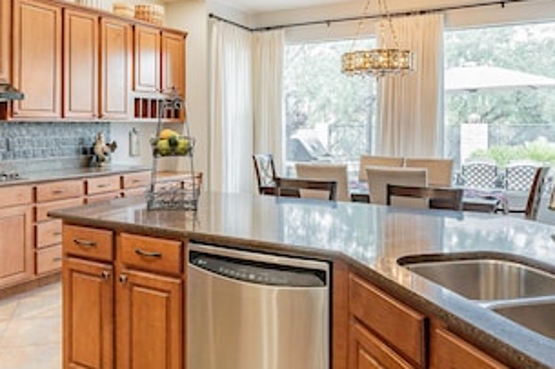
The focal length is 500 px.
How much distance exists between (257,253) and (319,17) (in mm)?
5032

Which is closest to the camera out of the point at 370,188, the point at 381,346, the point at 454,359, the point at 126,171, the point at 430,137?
the point at 454,359

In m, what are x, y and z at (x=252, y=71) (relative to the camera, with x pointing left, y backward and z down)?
(0.36, -6.58, -1.54)

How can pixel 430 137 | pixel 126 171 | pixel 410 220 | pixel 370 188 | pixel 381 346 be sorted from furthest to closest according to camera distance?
pixel 430 137
pixel 126 171
pixel 370 188
pixel 410 220
pixel 381 346

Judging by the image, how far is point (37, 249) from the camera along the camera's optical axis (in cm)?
391

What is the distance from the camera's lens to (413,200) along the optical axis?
147 inches

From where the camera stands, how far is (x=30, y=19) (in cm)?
390

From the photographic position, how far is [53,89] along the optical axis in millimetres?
4199

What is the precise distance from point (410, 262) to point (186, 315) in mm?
918

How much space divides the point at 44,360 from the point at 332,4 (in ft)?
16.7

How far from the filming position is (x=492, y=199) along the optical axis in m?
4.32

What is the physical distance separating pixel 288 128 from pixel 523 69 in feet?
9.13

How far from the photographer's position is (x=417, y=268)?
70.0 inches

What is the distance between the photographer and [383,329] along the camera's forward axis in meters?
1.62

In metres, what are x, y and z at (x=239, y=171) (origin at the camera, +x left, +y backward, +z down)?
(0.51, -6.33, -0.19)

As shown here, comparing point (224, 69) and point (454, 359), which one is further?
point (224, 69)

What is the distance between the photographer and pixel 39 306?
370 centimetres

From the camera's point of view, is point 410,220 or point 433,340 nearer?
point 433,340

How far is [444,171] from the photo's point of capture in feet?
16.1

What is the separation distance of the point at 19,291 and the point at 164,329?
2.42 meters

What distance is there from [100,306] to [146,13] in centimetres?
380

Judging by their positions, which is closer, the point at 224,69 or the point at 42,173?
the point at 42,173

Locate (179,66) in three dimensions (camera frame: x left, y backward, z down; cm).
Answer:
(116, -561, -140)
